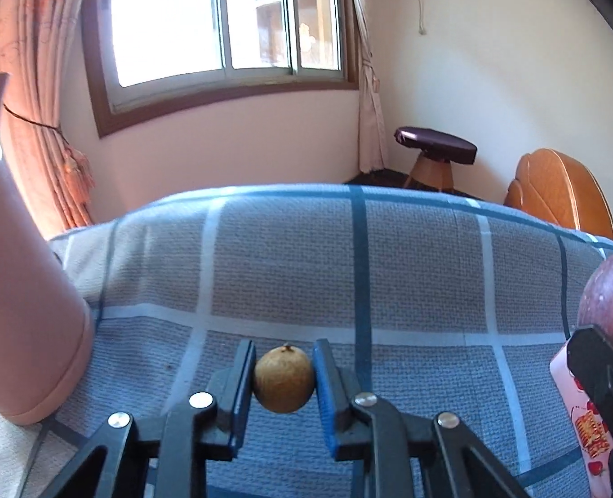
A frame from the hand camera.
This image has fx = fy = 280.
I'd like the distance from the camera to point (427, 396). I need it in m. Return JSON.
Answer:
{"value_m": 0.134}
I'd like the distance from the camera to point (279, 420). I need it in m. Return JSON.
Answer:
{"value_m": 0.125}
I'd like the distance from the camera to point (49, 255). I need it in m. Return JSON.
Answer:
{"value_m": 0.133}
I'd like the distance from the camera to point (250, 482). I need it in m. Return JSON.
Answer:
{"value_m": 0.095}
I'd like the distance from the camera to point (346, 46). I need it in m. Return JSON.
Answer:
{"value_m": 1.633}
I'd like the distance from the camera to point (494, 352). I need it in m. Return JSON.
Answer:
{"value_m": 0.152}
how far away is point (378, 120) from the camera in this shot
I need it in m. Return JSON.
Answer:
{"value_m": 1.972}
